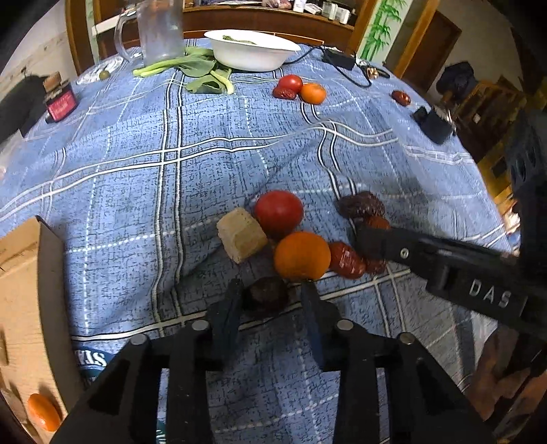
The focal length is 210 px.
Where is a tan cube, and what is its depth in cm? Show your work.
Pixel: (240, 235)
Opposite edges: (226, 213), (253, 255)
Size in pixels = √((253 - 226)² + (255 - 213)²) = 50 px
Real size ≈ 2.9 cm
Distance = focal length · real size / size in pixels = 210 · 2.9 / 50 = 12.2 cm
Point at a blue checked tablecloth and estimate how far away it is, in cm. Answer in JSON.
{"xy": [136, 164], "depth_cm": 15.3}
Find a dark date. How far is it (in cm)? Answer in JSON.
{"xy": [265, 295], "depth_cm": 10.9}
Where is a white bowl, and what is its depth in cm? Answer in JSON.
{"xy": [252, 51], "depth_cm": 20.3}
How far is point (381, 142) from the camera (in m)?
0.21
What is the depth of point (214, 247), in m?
0.13
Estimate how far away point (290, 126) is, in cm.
20.3
